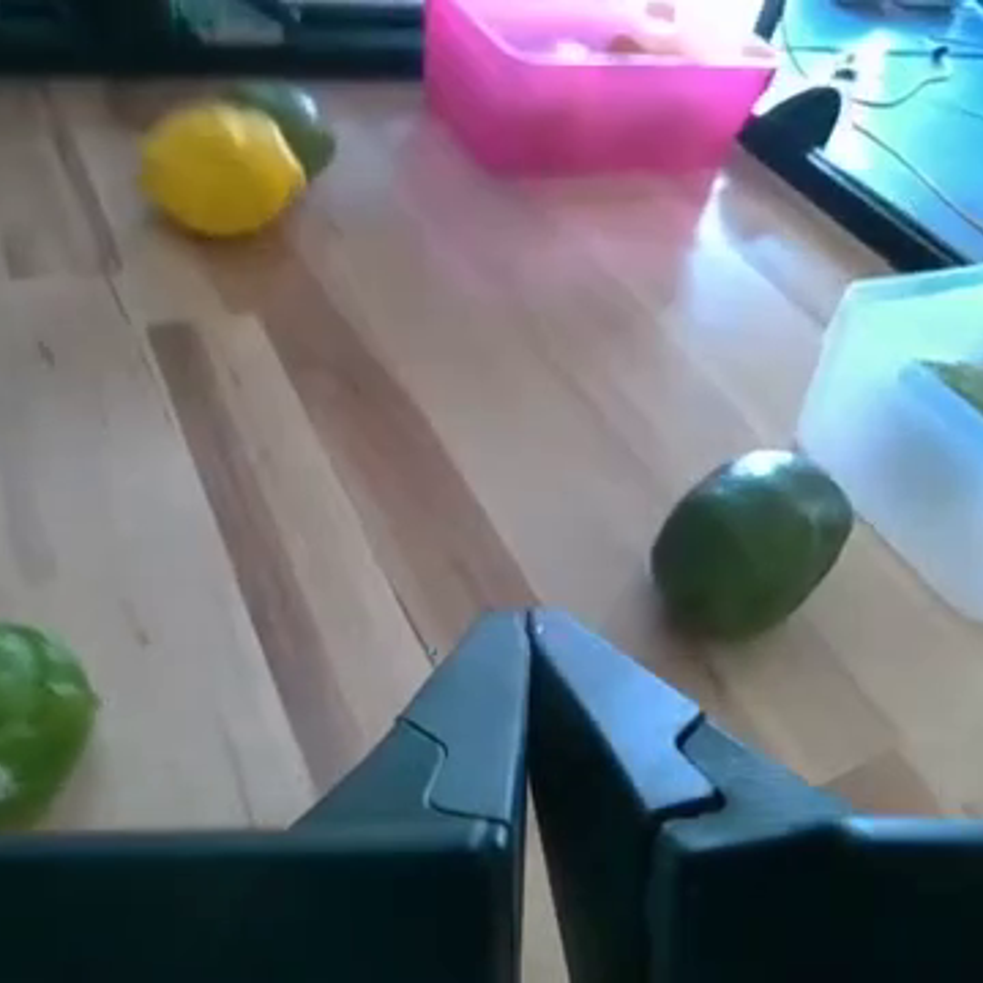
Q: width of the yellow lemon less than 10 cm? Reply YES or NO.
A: YES.
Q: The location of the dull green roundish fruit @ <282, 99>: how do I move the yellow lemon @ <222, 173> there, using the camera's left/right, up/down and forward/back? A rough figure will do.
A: 2 cm right, 5 cm up, 4 cm forward.
